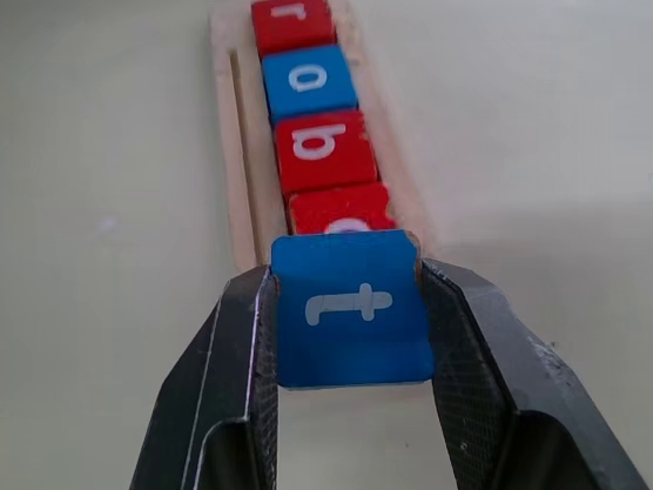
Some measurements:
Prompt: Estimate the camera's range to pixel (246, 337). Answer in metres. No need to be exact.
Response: 0.07 meters.

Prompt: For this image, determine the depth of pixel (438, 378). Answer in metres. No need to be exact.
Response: 0.09 meters.

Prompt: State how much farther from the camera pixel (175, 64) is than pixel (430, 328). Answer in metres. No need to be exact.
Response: 0.09 meters.

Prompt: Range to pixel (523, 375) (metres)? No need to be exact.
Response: 0.06 meters.

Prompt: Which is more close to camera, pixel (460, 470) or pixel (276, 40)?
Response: Pixel (460, 470).

